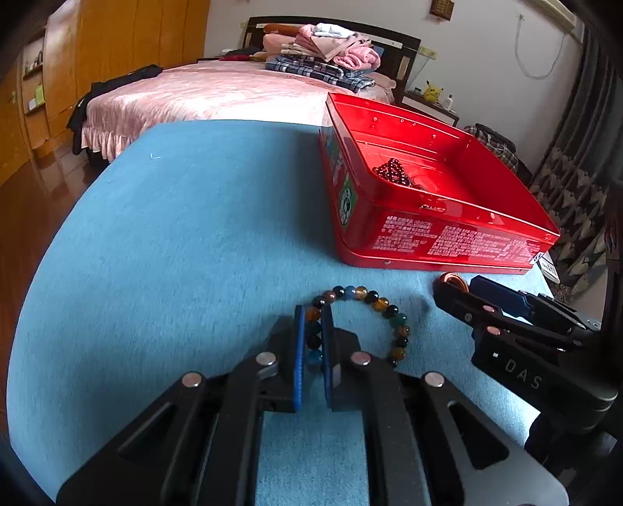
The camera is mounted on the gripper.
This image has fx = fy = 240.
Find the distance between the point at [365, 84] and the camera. 103.4 centimeters
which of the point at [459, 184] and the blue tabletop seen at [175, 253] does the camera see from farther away The point at [459, 184]
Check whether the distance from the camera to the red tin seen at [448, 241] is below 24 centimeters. Yep
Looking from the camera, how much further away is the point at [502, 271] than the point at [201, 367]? 8.1 centimeters
